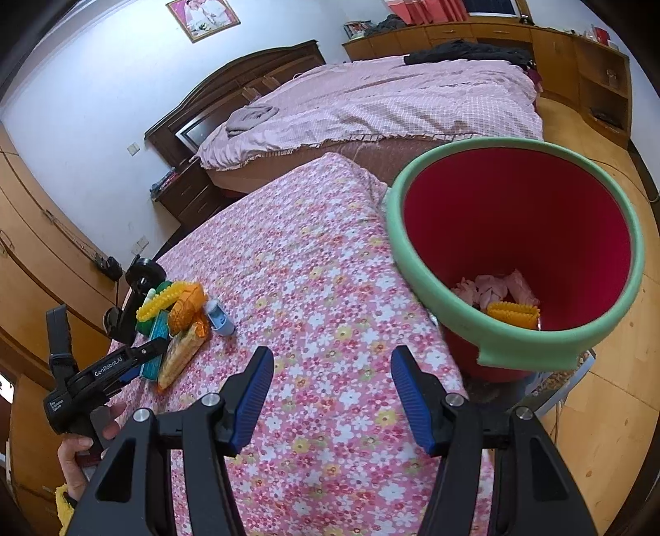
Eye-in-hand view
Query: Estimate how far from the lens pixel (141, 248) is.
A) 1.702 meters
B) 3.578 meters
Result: A
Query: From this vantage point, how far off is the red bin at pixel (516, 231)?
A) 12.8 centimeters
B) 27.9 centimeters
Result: B
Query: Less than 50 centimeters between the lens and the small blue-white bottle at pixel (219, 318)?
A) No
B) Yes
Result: B
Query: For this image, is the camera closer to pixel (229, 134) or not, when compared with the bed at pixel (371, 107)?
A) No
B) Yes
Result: A
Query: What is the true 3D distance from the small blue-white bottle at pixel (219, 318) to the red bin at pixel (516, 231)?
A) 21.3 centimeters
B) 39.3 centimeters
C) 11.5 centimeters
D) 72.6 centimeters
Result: B
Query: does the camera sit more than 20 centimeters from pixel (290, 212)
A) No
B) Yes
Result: B
